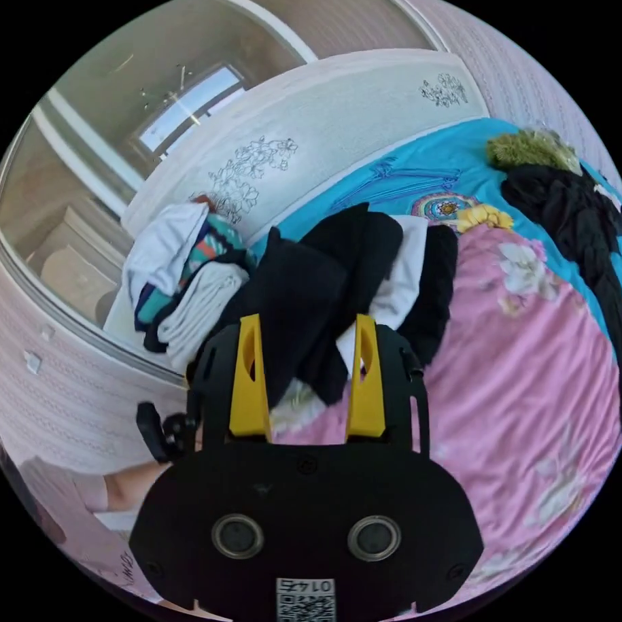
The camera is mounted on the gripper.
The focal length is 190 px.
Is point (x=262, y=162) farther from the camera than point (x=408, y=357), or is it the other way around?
Point (x=262, y=162) is farther.
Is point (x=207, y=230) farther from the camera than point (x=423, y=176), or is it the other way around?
Point (x=423, y=176) is farther.
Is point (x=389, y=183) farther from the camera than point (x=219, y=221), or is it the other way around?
Point (x=389, y=183) is farther.
